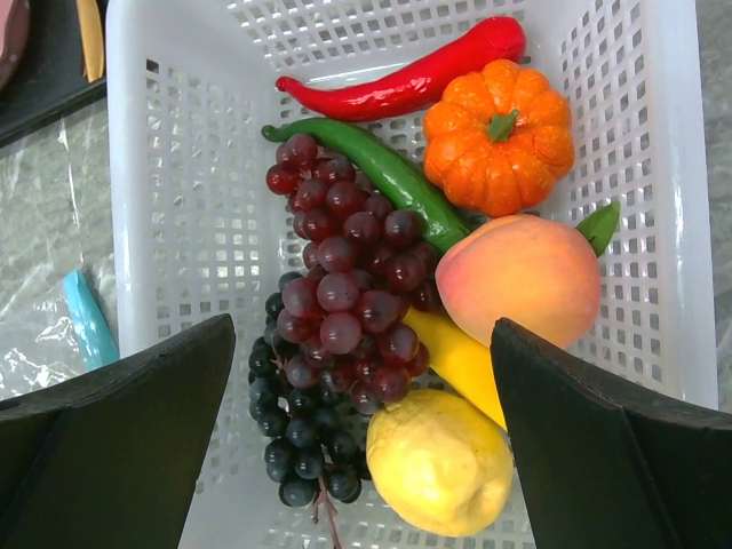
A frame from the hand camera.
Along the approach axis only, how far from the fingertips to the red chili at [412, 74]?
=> 17.4 centimeters
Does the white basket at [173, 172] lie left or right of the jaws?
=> left
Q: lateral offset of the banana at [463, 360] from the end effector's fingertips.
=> right 5.4 centimeters
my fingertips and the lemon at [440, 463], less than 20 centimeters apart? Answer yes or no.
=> yes
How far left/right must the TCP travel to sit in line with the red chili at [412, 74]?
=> right 2.6 centimeters
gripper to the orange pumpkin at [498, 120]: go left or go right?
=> right
